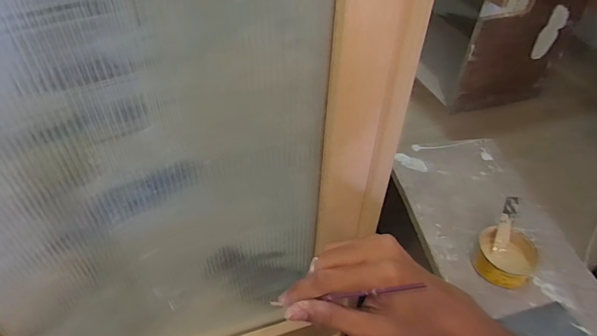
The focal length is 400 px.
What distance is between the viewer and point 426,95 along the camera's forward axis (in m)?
1.427

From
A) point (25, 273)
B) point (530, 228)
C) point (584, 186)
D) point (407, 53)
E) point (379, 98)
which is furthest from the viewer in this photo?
point (584, 186)

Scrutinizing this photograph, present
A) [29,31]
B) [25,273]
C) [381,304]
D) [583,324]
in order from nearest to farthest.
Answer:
[381,304] < [583,324] < [29,31] < [25,273]

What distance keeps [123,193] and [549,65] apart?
148.5cm

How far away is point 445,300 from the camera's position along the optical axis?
0.303m

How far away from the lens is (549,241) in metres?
0.679

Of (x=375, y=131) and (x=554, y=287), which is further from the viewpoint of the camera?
(x=554, y=287)

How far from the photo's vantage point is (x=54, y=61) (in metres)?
0.874

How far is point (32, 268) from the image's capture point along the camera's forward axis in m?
0.941

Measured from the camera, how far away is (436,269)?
2.109 ft

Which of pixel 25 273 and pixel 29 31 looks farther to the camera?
pixel 25 273

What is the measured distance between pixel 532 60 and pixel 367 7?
48.85 inches

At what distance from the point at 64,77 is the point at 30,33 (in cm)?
11.3

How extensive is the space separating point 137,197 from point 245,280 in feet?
1.378

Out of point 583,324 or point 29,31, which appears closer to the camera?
point 583,324

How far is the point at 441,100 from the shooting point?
1404 mm

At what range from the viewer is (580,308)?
1.953 feet

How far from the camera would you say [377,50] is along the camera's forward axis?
35.7 centimetres

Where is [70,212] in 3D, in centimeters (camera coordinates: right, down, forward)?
(-56.6, 11.0, 100.1)

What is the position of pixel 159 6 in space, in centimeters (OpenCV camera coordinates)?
(-36.8, -42.8, 106.9)

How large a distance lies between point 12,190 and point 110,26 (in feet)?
1.410

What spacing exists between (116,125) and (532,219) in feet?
3.176

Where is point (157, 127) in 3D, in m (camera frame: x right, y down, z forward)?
(-0.405, -0.115, 1.159)
